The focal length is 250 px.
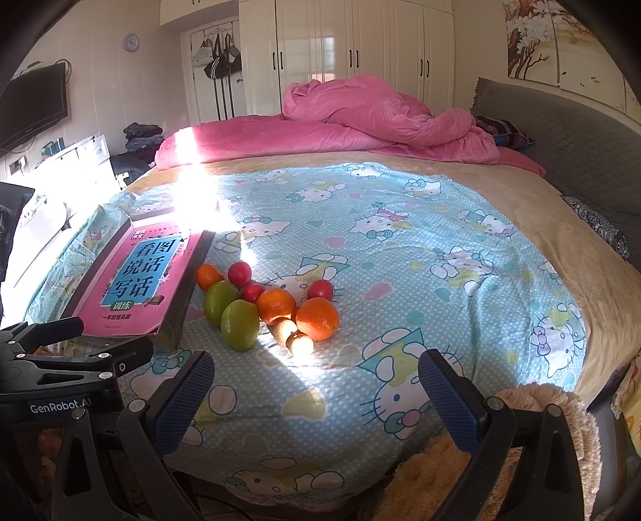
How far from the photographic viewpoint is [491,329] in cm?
22.9

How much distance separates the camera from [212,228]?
0.382 meters

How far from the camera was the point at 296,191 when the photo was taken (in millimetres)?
510

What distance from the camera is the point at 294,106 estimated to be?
0.850 metres

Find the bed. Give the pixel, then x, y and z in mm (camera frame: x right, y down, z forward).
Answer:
(501, 225), at (370, -112, 386)

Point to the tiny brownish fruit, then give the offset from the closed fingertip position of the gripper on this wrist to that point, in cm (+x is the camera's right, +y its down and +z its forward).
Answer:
(301, 344), offset (-1.6, 2.1, 9.0)

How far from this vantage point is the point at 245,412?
0.617 ft

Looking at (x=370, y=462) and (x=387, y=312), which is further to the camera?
(x=387, y=312)

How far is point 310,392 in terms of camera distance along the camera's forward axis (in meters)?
0.198

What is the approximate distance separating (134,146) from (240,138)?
1.677 metres

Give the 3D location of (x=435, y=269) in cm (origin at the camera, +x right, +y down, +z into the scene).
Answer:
(15.8, -1.6, 30.4)

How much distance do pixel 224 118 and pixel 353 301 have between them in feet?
11.552

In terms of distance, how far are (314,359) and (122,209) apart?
24.77 inches

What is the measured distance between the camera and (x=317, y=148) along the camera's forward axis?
75.8 cm

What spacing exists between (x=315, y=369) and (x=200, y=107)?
3708 millimetres

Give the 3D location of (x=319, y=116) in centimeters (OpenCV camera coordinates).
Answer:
(0.7, -66.7, 83.7)

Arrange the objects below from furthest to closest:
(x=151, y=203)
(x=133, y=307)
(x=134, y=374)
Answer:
(x=151, y=203), (x=133, y=307), (x=134, y=374)

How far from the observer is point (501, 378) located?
0.187 m

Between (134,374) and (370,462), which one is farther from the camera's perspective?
(134,374)
